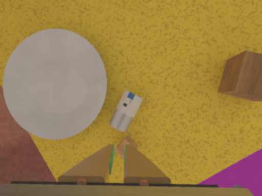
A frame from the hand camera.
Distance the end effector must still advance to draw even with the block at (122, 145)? About 0.102 meters.
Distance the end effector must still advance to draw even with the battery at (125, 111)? About 0.110 meters.
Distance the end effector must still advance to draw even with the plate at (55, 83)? About 0.164 meters.
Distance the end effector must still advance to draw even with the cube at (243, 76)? About 0.088 meters.
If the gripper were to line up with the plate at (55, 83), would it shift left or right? Left, judging by the image.
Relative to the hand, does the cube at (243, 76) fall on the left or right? Confirmed: right.
